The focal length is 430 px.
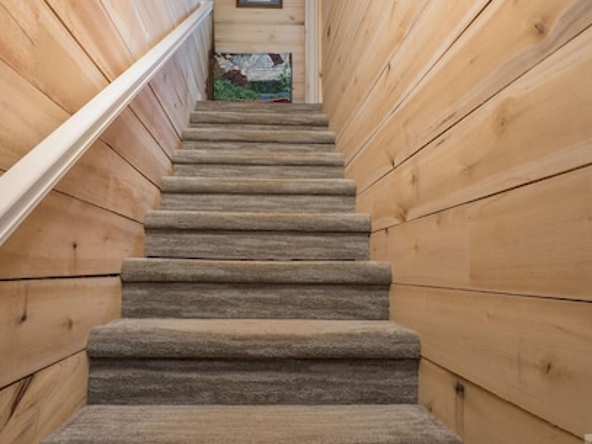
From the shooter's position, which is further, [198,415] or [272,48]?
[272,48]

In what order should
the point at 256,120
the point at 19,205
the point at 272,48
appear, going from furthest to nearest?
1. the point at 272,48
2. the point at 256,120
3. the point at 19,205

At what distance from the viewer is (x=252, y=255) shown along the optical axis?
170cm

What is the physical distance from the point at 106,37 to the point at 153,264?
2.36 feet

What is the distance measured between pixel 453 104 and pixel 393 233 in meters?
0.54

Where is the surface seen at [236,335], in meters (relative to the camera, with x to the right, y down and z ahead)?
(-0.17, 0.31, 1.17)

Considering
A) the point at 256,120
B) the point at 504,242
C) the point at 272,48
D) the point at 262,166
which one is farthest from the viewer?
the point at 272,48

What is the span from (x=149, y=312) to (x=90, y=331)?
273 mm

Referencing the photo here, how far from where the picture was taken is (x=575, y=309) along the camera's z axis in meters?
0.67

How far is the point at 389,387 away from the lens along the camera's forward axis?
3.96 feet

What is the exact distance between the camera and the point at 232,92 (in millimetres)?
4675

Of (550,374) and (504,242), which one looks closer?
(550,374)

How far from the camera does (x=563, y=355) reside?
694mm

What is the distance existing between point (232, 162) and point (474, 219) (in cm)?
159

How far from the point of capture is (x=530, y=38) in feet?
2.60

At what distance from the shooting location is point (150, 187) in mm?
1794

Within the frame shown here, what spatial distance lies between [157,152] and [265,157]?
0.62 metres

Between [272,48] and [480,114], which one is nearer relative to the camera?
[480,114]

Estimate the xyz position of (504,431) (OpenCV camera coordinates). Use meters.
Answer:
(0.38, 0.39, 0.84)

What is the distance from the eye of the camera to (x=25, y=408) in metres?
0.82

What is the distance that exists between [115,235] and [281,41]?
407 cm

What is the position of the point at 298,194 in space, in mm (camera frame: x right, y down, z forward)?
(8, -134, 2035)

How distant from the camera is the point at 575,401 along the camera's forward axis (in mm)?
670
